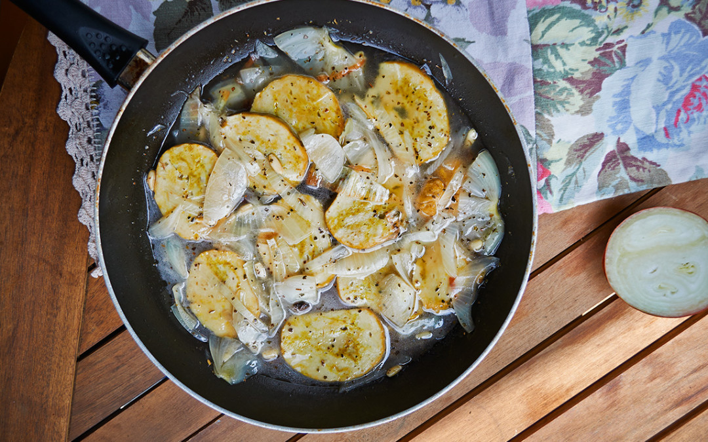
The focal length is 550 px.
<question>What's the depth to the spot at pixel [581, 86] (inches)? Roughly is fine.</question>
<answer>approximately 15 in</answer>
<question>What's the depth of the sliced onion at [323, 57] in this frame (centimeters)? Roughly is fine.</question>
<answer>approximately 36 cm</answer>
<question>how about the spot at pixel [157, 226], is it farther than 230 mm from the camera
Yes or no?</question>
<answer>yes</answer>
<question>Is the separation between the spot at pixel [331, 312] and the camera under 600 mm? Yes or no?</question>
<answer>yes</answer>
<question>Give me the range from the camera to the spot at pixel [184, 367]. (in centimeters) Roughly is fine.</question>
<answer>approximately 37 cm</answer>
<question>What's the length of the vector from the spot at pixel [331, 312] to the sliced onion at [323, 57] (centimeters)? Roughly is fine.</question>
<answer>approximately 17 cm</answer>
